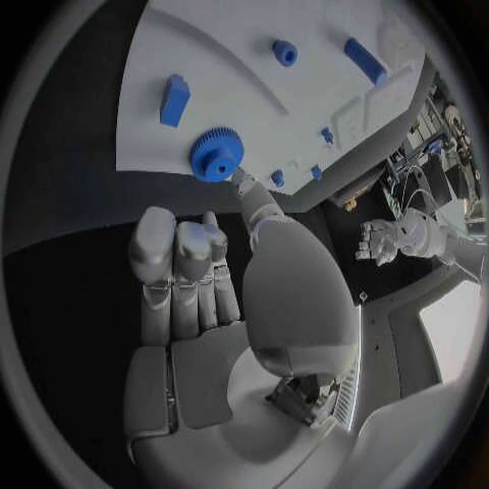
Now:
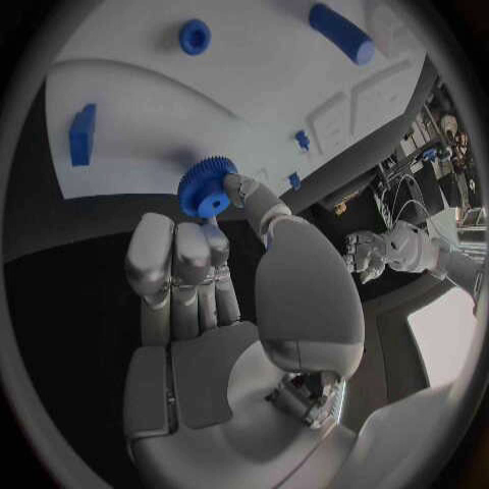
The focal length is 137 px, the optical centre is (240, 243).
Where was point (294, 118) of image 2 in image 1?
[322, 117]
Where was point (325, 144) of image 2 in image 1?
[343, 139]
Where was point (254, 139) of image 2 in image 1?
[291, 133]
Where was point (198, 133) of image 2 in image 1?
[253, 124]
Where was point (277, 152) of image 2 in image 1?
[306, 145]
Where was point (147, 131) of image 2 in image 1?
[215, 115]
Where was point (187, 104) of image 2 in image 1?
[252, 98]
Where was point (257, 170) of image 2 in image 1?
[288, 161]
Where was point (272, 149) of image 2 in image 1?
[303, 142]
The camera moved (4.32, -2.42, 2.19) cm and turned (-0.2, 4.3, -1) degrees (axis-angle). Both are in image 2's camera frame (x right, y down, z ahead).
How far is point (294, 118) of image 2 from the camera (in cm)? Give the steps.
In image 1: (322, 117)
Lens distortion: too large to triangulate
Depth by eye ≈ 12.0 cm
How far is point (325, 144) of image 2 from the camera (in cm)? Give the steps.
In image 1: (343, 139)
Lens distortion: too large to triangulate
Depth by eye ≈ 16.8 cm
